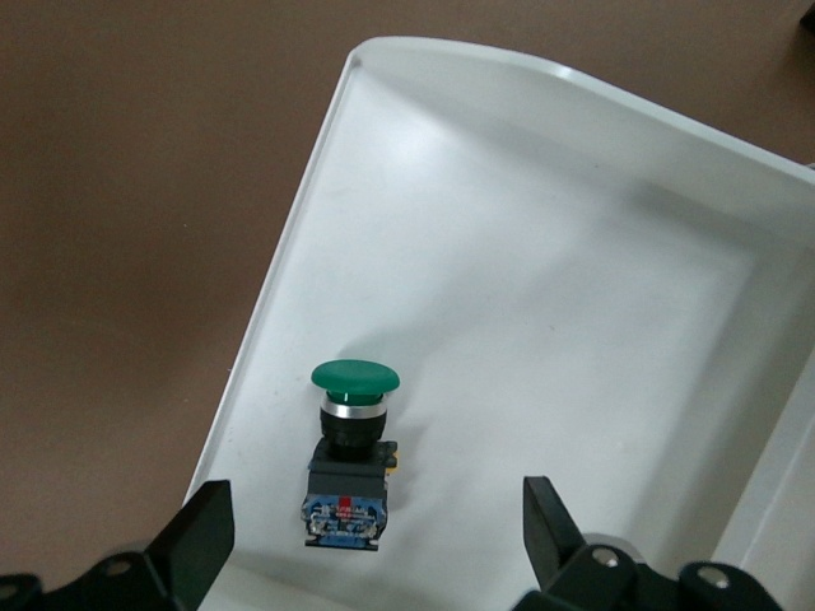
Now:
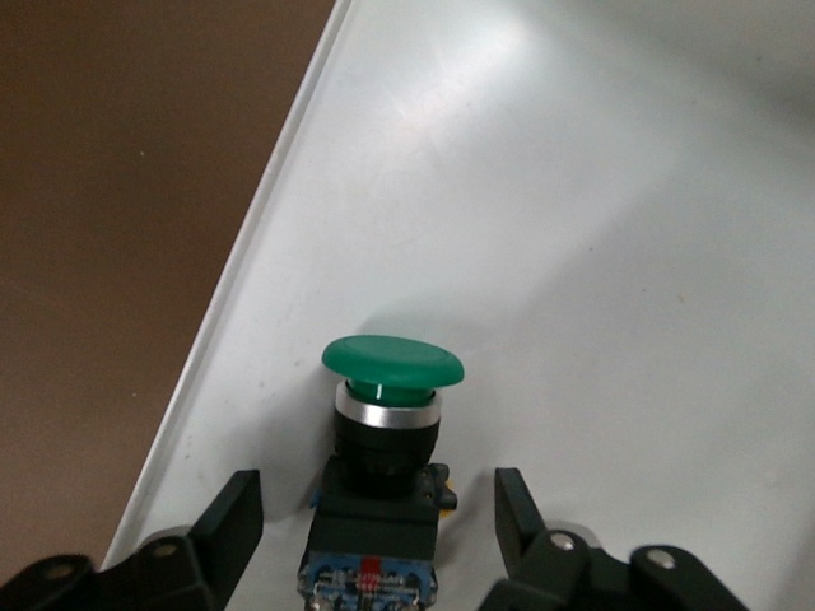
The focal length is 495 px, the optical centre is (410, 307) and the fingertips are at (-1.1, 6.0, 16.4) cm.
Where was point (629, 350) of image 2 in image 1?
[518, 363]
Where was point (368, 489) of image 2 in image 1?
[342, 456]
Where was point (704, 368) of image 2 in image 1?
[571, 373]
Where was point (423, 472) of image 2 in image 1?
[379, 446]
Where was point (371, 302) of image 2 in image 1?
[344, 337]
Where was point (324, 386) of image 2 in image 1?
[315, 392]
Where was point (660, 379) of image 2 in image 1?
[540, 382]
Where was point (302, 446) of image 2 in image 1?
[303, 431]
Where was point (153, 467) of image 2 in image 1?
[209, 449]
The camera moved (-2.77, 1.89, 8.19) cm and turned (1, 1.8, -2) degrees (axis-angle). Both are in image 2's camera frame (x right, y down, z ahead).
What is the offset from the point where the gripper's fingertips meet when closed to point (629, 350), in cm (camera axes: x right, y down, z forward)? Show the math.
Match in image 1: (518, 363)
Lens distortion: small
Corrected for the turn = (518, 363) rotated by (-1, -1.8, 2) degrees = (500, 375)
Shift in x = 500 - 629 = -129 px
Pixels from centre = 500 - 410 = 90 px
Depth = (focal length * move right - pixels from centre * move ahead) / shift = (495 * (-2.77) - 90 * 8.19) / (-129) = (-1371.15 - 737.1) / (-129) = -2108.25 / (-129) = 16.3 cm
Right of the camera = (x - centre x) * depth / focal length = (629 - 410) * 16.3 / 495 = 7.2 cm
Down from the camera = (y - centre y) * depth / focal length = (350 - 307) * 16.3 / 495 = 1.4 cm
Offset = (right, down, depth) - fingertips = (7.2, 1.4, 16.3) - (-1.1, 6.0, 16.4) = (8.3, -4.6, -0.1) cm
Between the fingers? no
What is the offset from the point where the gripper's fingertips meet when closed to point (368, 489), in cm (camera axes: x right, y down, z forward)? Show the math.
Match in image 1: (342, 456)
Lens distortion: small
Corrected for the turn = (342, 456) rotated by (-1, -1.8, 2) degrees = (320, 463)
Shift in x = 320 - 368 = -48 px
Pixels from centre = 320 - 410 = -90 px
Depth = (focal length * move right - pixels from centre * move ahead) / shift = (495 * (-2.77) - (-90) * 8.19) / (-48) = (-1371.15 - (-737.1)) / (-48) = -634.05 / (-48) = 13.2 cm
Right of the camera = (x - centre x) * depth / focal length = (368 - 410) * 13.2 / 495 = -1.1 cm
Down from the camera = (y - centre y) * depth / focal length = (489 - 307) * 13.2 / 495 = 4.9 cm
Offset = (right, down, depth) - fingertips = (-1.1, 4.9, 13.2) - (-1.1, 6.0, 16.4) = (0.0, -1.1, -3.2) cm
Between the fingers? maybe
